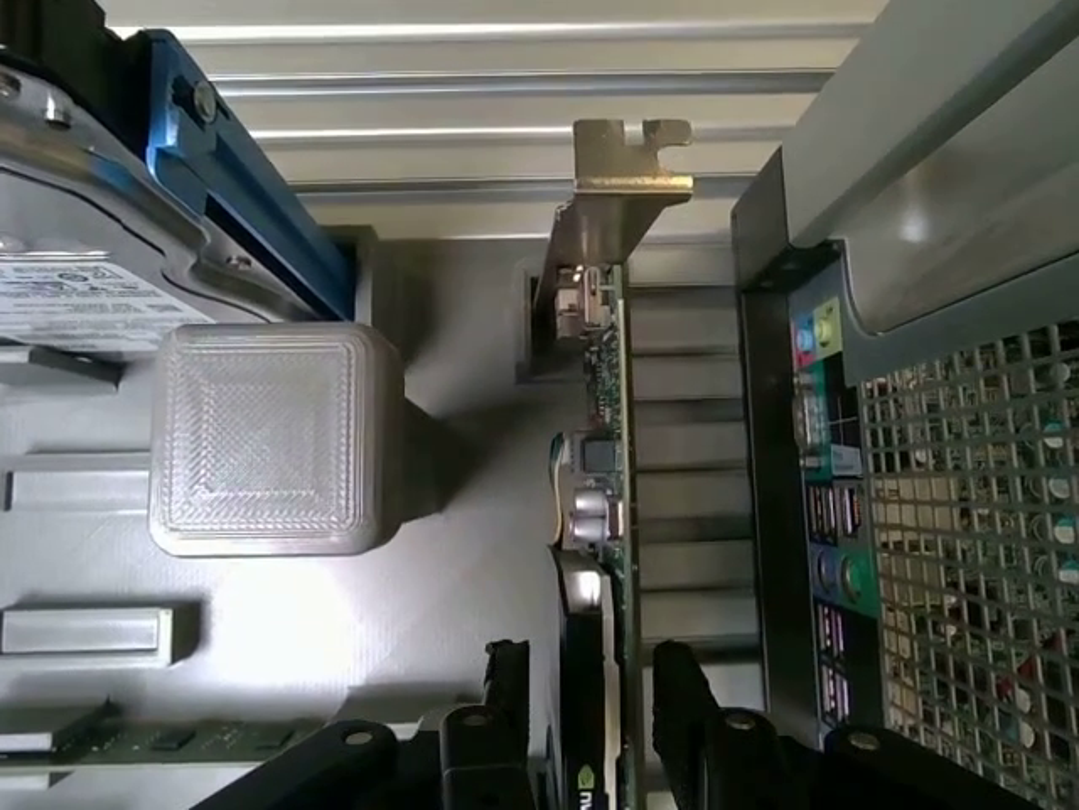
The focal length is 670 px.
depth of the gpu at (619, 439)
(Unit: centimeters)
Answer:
14.4 cm
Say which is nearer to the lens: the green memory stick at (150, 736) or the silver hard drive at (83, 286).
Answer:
the silver hard drive
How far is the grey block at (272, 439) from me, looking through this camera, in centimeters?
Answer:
7.9 cm
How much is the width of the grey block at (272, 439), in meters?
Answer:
0.030 m
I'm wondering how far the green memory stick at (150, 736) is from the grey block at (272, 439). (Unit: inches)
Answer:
6.8 in
